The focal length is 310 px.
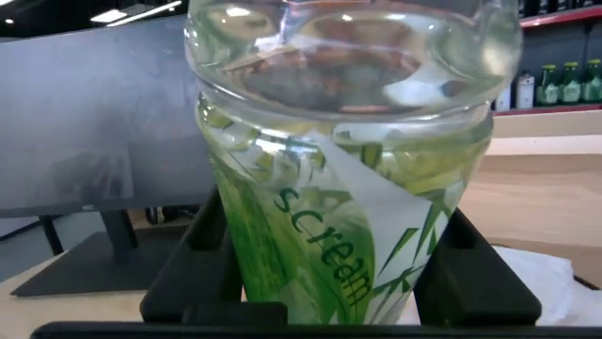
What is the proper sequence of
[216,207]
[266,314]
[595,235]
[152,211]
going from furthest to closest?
[152,211], [595,235], [216,207], [266,314]

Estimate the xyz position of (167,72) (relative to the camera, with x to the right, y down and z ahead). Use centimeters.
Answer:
(-19.0, -13.6, 43.7)

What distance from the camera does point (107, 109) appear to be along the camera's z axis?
0.46m

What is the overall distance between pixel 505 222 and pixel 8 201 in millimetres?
786

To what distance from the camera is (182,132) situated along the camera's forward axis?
43.9 cm

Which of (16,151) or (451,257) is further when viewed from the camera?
(16,151)

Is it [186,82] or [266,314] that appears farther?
[186,82]

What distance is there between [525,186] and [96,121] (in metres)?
0.62

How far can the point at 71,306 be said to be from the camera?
0.43m

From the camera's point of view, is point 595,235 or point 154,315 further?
point 595,235

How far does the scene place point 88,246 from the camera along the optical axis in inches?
22.50

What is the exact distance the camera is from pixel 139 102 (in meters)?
0.45

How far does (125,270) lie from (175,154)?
0.663ft

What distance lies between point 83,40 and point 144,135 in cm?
17.5

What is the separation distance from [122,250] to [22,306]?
0.14 m

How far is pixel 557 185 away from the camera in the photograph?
1.260 ft

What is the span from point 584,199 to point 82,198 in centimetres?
70.3

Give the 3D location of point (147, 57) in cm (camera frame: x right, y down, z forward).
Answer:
(-22.2, -16.0, 44.2)

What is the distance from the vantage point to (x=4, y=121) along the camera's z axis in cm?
50.3

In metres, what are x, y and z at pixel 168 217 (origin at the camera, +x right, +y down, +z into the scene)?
(-0.271, 0.101, 0.629)

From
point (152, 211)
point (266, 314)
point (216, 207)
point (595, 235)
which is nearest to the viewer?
point (266, 314)

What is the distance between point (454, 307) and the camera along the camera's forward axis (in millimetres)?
66

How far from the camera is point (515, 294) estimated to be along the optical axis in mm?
65
